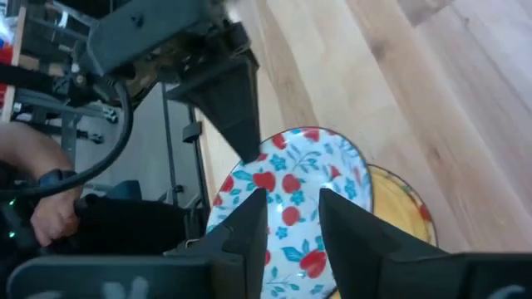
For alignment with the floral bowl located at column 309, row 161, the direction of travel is right.
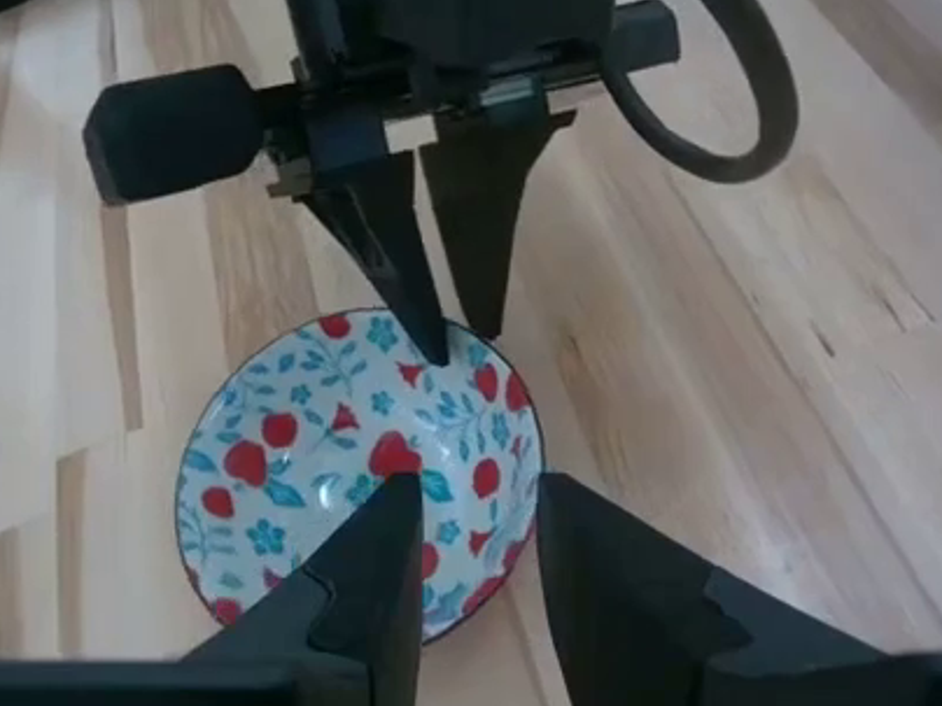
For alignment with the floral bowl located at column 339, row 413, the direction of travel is left.
